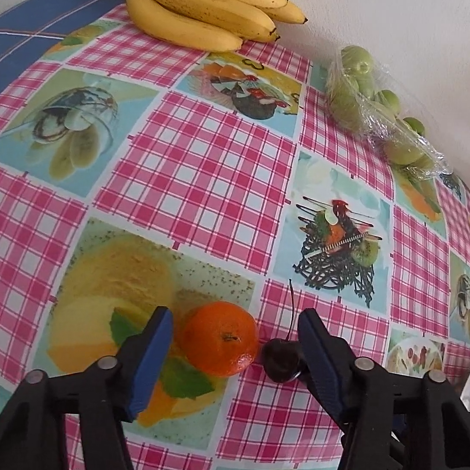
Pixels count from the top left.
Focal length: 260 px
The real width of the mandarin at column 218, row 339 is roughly 3.8 centimetres.
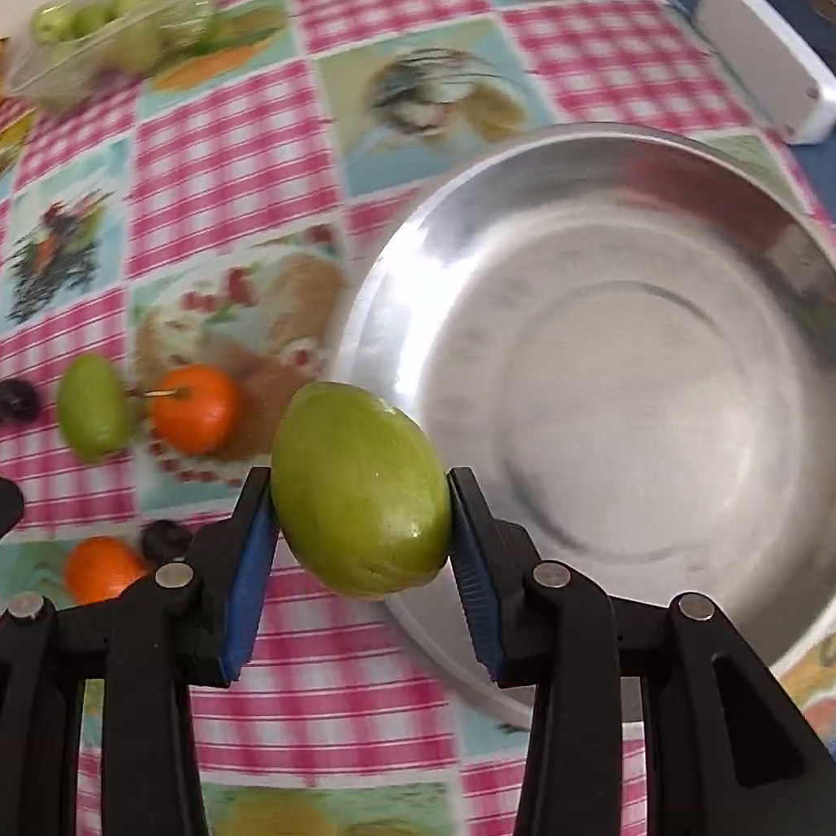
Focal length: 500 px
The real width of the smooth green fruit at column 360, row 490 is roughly 3.8 centimetres.
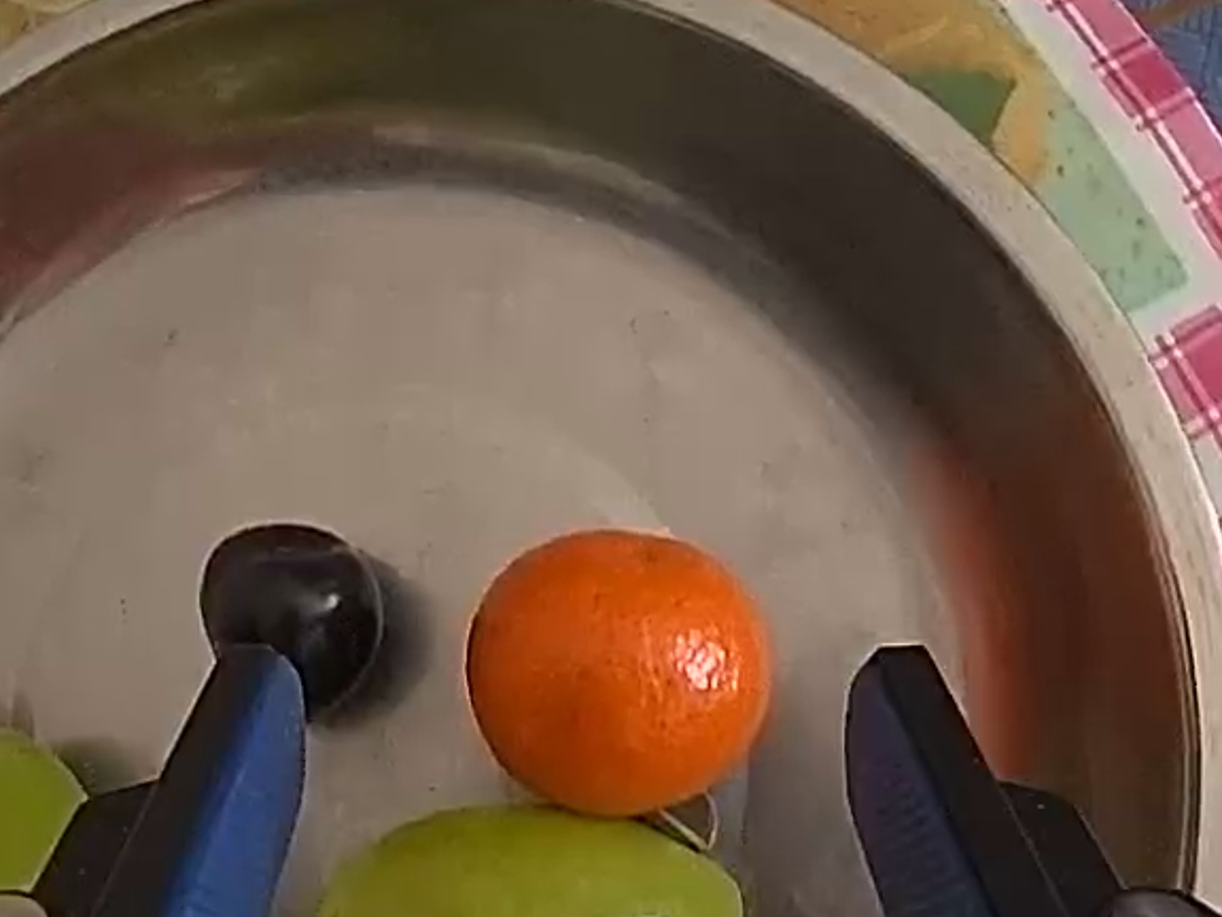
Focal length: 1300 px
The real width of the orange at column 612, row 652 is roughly 3.6 centimetres.
